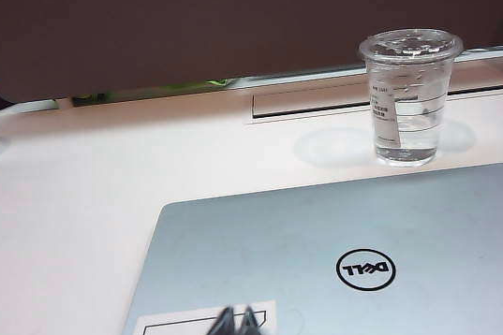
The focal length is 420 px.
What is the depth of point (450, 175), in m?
0.383
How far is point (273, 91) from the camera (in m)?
0.698
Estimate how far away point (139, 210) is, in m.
0.425
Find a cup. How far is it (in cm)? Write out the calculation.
Position in the image: (410, 97)
Edge pixels: (410, 29), (410, 164)
Size in pixels = 164 - 29 = 135 px
Actual size ≈ 13.7 cm
Depth = focal length × actual size / size in pixels = 420 × 13.7 / 135 = 42.6 cm
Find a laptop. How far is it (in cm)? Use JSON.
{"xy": [392, 238], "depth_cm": 31.5}
